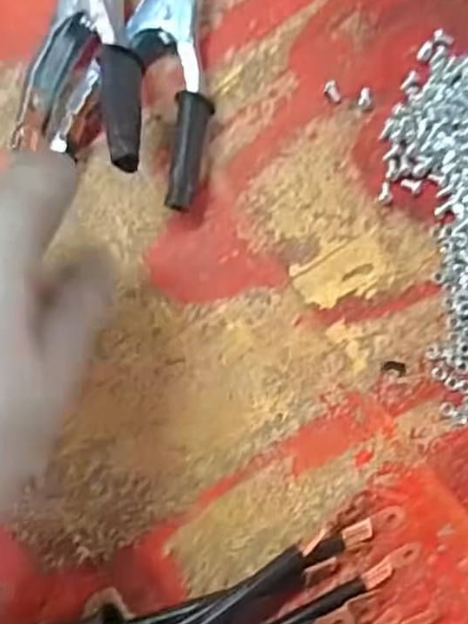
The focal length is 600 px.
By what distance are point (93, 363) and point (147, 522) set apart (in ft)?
0.295

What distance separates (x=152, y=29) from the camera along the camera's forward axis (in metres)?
0.343

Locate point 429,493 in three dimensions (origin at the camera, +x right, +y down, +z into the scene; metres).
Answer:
(0.108, 0.101, 0.314)

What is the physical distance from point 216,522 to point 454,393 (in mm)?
147

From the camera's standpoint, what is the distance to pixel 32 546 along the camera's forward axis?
329 millimetres

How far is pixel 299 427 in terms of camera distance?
1.064 ft

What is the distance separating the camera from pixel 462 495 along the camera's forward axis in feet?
1.025

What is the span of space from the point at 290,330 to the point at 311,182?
8.5 cm

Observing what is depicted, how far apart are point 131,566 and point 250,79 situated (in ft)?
0.910

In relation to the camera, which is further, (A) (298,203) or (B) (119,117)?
(A) (298,203)

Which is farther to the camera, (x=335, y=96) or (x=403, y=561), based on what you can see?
(x=335, y=96)

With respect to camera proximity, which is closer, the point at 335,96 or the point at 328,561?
the point at 328,561

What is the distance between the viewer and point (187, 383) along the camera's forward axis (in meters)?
0.334

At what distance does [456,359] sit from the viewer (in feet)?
1.043

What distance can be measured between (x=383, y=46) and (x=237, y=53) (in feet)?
0.279

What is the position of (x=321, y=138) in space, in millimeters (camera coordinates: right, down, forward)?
(52, -99, 345)

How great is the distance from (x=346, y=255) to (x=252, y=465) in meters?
0.127

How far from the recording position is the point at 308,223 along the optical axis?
1.113 ft

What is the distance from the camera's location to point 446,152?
0.329m

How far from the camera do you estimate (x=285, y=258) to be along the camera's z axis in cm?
33.9

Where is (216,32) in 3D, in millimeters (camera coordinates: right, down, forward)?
(-8, -159, 357)
